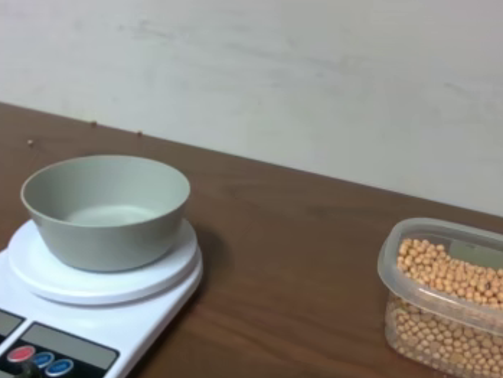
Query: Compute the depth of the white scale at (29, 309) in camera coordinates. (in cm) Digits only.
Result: 31.3
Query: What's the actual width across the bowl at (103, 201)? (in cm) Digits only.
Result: 9.8
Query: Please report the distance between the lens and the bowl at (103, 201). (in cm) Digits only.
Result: 39.2
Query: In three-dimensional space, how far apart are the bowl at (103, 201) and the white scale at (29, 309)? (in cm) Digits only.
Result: 11.4
